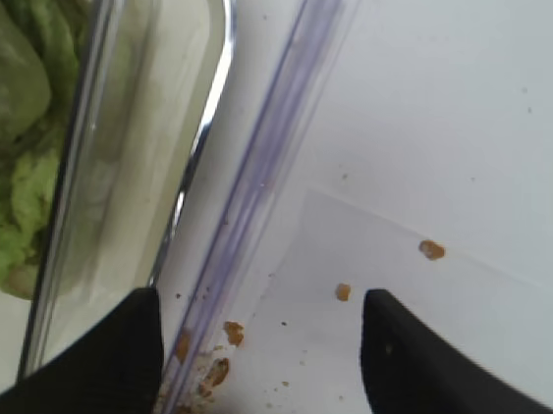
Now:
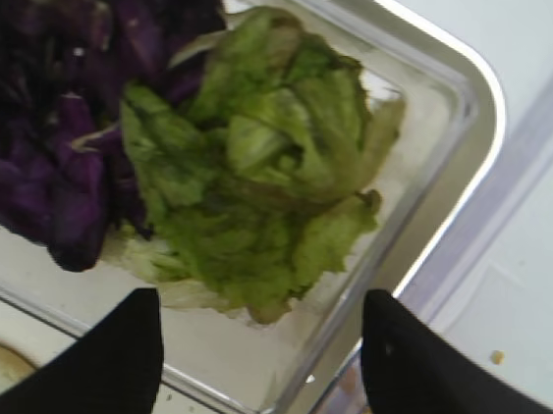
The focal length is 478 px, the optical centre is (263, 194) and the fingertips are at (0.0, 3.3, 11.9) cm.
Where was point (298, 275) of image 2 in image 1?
[22, 235]
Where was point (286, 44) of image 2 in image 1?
out of view
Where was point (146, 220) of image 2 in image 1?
out of view
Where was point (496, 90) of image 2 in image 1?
out of view
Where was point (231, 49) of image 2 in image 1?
out of view
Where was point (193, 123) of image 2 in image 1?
out of view
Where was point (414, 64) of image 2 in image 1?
out of view
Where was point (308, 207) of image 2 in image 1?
[1, 146]
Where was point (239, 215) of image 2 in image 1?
out of view
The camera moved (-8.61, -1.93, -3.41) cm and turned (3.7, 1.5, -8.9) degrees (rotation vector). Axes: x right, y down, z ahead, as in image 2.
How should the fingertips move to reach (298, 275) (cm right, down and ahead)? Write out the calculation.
Match in image 1: (22, 235)
Lens distortion: small
Without the rotation = (22, 235) rotated by (-3.7, -1.5, 8.9) degrees = (-1, 227)
Shift in x = -1 - 298 = -299 px
Pixels from centre = -1 - 263 = -264 px
Depth = (focal length * move right - pixels from centre * move ahead) / shift = (478 * (-8.61) - (-264) * (-3.41)) / (-299) = (-4115.58 - 900.24) / (-299) = -5015.82 / (-299) = 16.8 cm
Right of the camera = (x - centre x) * depth / focal length = (298 - 263) * 16.8 / 478 = 1.2 cm
Down from the camera = (y - centre y) * depth / focal length = (275 - 194) * 16.8 / 478 = 2.8 cm
From the fingertips = (right, down, depth) - fingertips = (1.2, 2.8, 16.8) - (0.0, 3.3, 11.9) = (1.2, -0.5, 4.9) cm
Between the fingers? no
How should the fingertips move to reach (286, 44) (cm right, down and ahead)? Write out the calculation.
Match in image 1: out of view, so can't triangulate
Depth ~ 16.0 cm
Right of the camera = (x - centre x) * depth / focal length = (286 - 263) * 16.0 / 478 = 0.8 cm
Down from the camera = (y - centre y) * depth / focal length = (44 - 194) * 16.0 / 478 = -5.0 cm
From the fingertips = (right, down, depth) - fingertips = (0.8, -5.0, 16.0) - (0.0, 3.3, 11.9) = (0.8, -8.3, 4.1) cm
Between the fingers? no
